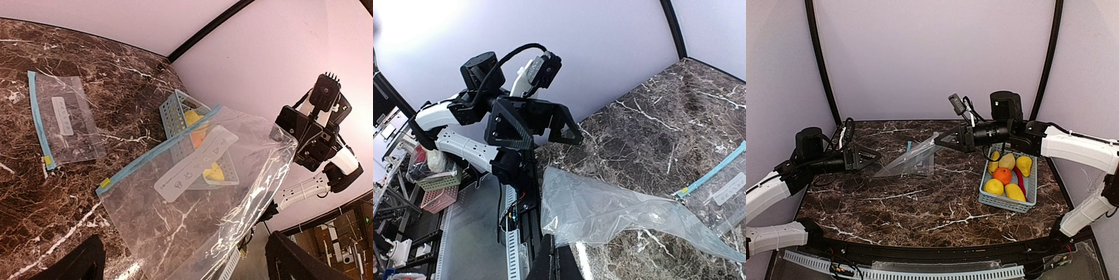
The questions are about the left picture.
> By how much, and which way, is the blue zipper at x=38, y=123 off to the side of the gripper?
left 25.0 centimeters
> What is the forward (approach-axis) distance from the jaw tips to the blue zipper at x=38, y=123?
20.7 centimeters
